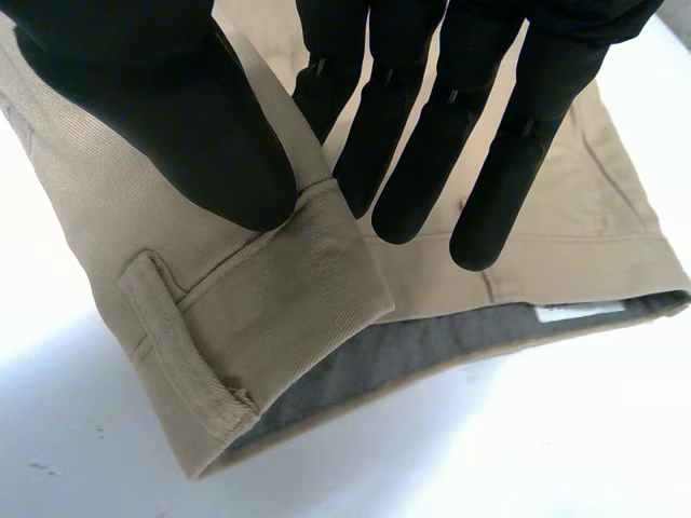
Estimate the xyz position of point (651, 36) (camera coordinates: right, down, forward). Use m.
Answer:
(0.384, -0.272, 0.523)

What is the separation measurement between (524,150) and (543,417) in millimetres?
146

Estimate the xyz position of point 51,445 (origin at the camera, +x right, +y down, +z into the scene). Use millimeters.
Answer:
(-89, 58, 130)

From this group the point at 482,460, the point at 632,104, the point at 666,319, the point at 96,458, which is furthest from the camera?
the point at 632,104

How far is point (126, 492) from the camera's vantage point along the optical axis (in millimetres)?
131

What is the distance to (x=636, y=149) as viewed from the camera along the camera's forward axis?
385mm

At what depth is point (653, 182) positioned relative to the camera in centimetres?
36.9

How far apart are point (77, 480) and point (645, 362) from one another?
0.29 metres

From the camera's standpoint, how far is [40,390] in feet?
0.44

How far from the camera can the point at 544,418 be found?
0.20m

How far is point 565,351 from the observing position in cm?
23.0

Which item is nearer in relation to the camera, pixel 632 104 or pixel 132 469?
pixel 132 469

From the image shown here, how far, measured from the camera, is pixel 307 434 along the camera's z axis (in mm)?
161

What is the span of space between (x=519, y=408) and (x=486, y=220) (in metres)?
0.12

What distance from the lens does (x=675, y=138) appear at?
1.381 feet

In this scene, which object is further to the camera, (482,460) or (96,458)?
(482,460)

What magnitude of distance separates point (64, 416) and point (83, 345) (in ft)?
0.07
